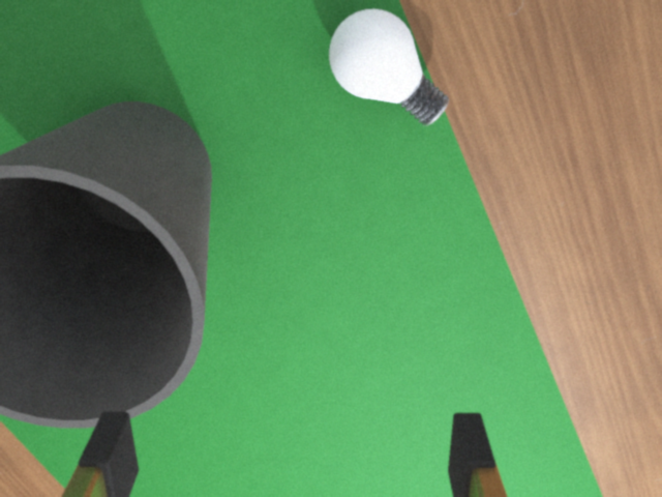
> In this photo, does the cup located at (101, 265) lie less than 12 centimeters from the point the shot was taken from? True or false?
False
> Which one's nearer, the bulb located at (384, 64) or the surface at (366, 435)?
The bulb located at (384, 64)
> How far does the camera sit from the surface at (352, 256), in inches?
11 inches
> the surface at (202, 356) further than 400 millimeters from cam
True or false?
False
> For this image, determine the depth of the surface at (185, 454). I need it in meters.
0.33 meters
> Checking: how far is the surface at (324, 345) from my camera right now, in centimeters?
30 centimeters
